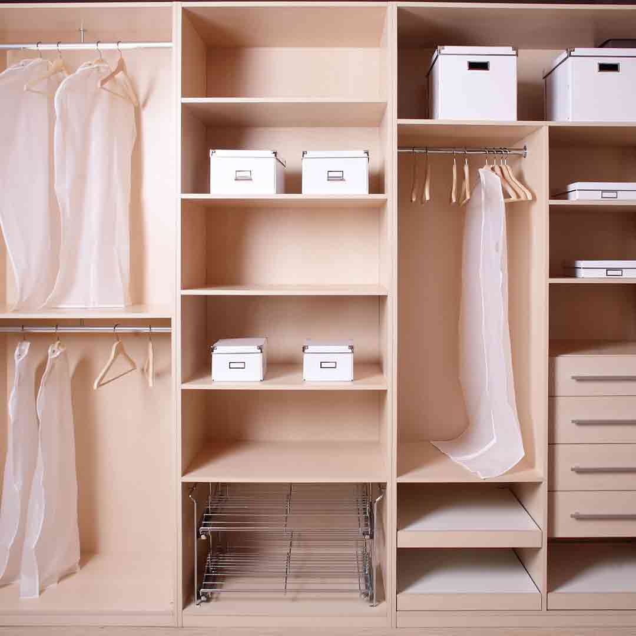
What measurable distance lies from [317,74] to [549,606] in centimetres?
256

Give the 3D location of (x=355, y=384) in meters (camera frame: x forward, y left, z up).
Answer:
(2.51, -0.16, -0.28)

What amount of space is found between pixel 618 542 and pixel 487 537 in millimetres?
947

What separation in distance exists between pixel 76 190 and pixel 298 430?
150 centimetres

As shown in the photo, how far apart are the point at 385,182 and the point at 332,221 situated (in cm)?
43

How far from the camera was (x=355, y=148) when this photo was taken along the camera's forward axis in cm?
288

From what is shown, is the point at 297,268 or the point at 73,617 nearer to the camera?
the point at 73,617

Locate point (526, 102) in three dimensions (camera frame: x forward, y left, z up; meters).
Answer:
(2.90, -1.00, 1.04)

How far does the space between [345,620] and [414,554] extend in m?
0.53

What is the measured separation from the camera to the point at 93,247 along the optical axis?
103 inches

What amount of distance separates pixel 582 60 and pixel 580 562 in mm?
2180

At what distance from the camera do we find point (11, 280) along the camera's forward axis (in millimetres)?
2910

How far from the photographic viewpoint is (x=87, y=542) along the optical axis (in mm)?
2961

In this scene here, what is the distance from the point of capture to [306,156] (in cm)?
252

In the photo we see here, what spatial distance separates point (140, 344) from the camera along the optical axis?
9.59 ft

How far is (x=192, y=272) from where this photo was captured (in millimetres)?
2623

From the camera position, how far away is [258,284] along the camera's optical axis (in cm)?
292

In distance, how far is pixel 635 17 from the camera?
2486mm

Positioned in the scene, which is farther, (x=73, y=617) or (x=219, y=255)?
(x=219, y=255)

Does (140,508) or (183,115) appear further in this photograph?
(140,508)

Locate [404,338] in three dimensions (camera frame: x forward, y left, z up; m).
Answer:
(2.92, -0.42, -0.10)
